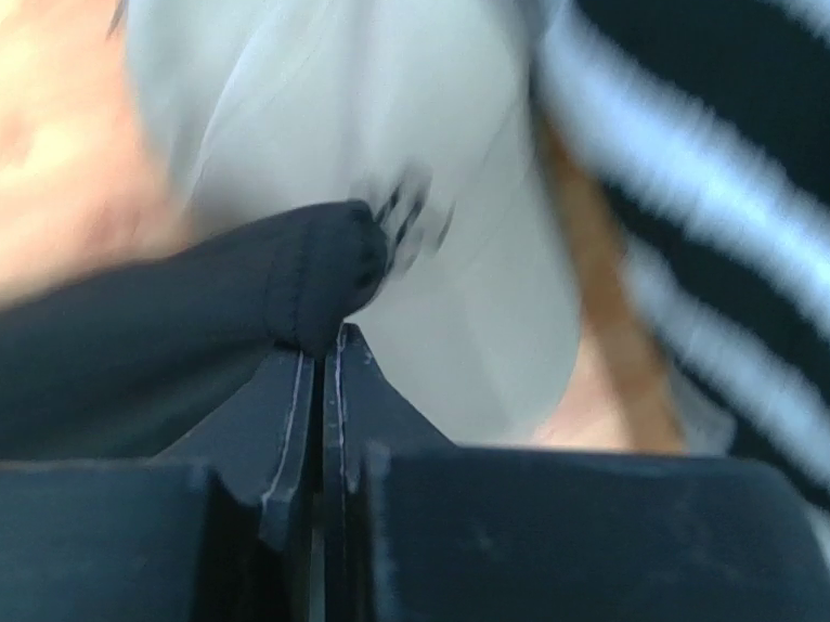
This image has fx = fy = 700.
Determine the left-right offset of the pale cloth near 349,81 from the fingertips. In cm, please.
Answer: right: 1.3 centimeters
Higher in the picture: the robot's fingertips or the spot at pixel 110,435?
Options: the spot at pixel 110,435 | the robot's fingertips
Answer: the robot's fingertips
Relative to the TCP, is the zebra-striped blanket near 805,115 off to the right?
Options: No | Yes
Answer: Yes
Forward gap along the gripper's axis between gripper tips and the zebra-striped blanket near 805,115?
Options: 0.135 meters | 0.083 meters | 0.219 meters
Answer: 0.083 meters
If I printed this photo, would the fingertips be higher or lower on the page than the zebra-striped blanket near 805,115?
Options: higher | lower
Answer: lower
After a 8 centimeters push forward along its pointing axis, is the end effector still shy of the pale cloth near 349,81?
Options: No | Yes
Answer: Yes
